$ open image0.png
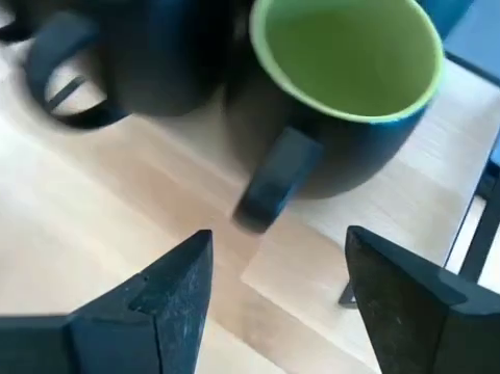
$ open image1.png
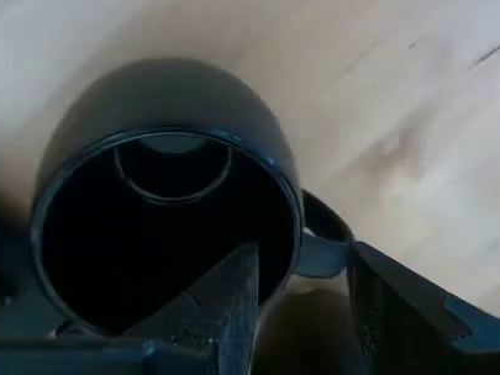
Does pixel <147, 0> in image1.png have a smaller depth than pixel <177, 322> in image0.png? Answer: nope
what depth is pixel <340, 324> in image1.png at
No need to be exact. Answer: approximately 25 cm
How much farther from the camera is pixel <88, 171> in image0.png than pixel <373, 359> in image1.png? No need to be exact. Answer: 29 cm
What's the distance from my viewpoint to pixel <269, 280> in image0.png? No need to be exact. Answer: approximately 35 cm
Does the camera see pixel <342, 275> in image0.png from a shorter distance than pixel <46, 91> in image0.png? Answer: nope
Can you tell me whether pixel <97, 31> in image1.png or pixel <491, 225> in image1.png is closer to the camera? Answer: pixel <97, 31> in image1.png
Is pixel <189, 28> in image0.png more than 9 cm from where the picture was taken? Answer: yep
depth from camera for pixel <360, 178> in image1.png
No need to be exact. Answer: approximately 25 cm
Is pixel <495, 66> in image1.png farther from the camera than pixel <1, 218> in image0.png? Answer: nope
